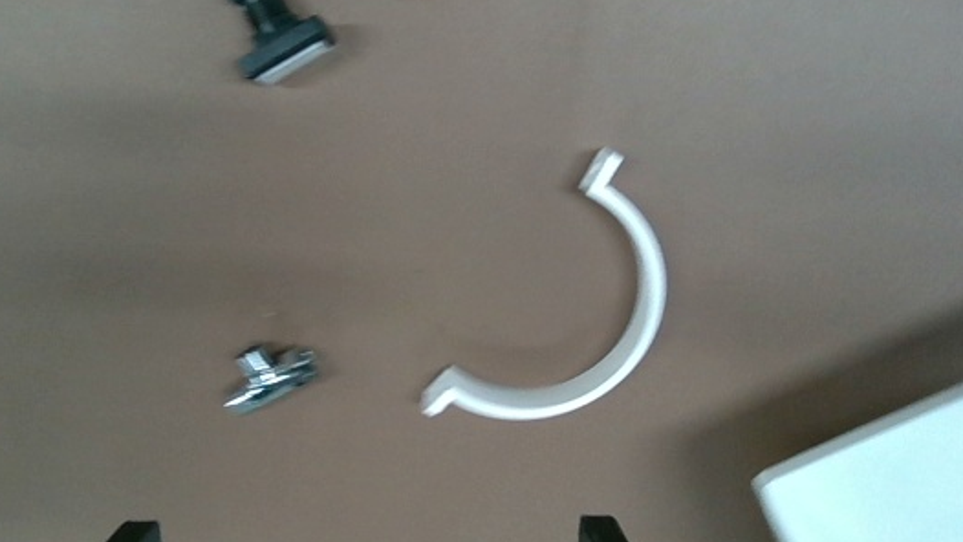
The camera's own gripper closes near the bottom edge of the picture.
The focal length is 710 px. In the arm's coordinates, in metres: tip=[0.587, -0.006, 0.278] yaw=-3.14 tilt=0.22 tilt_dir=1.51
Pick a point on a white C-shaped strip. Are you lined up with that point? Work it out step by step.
White C-shaped strip: at (506, 403)
Where the gripper would land: (407, 226)
Gap right in the picture ≈ 0.061 m
Gap up in the picture ≈ -0.115 m
Picture right, in the arm's axes = (cos(yaw), sin(yaw)) = (cos(-3.14), sin(-3.14)) = (-1.000, -0.002)
Picture up, in the arm's axes = (-sin(yaw), cos(yaw)) = (0.002, -1.000)
Move = gap right × picture right + gap up × picture up = 0.061 × (-1.000, -0.002) + (-0.115) × (0.002, -1.000) = (-0.061, 0.115) m
Target = tip + move = (0.587, -0.006) + (-0.061, 0.115) = (0.526, 0.109) m
Length of the move = √((-0.061)² + 0.115²) = 0.130 m
Lined up (within 0.02 m)? 0.130 ≥ 0.02, so no
